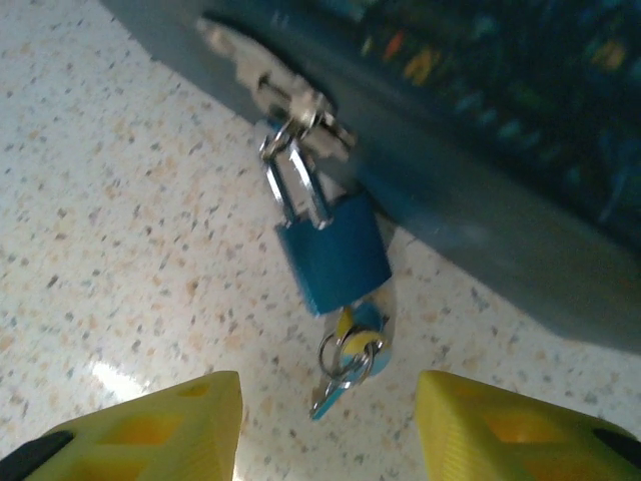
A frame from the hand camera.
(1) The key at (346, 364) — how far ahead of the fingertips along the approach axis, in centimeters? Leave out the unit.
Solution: 1.3
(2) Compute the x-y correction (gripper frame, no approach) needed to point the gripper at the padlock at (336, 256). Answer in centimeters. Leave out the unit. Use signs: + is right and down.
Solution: (0.2, -2.9)
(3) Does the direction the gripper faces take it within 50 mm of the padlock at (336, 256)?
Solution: Yep
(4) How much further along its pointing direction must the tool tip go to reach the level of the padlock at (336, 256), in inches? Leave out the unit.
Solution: 0.6
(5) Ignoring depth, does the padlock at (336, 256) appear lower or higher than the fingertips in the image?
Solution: Higher
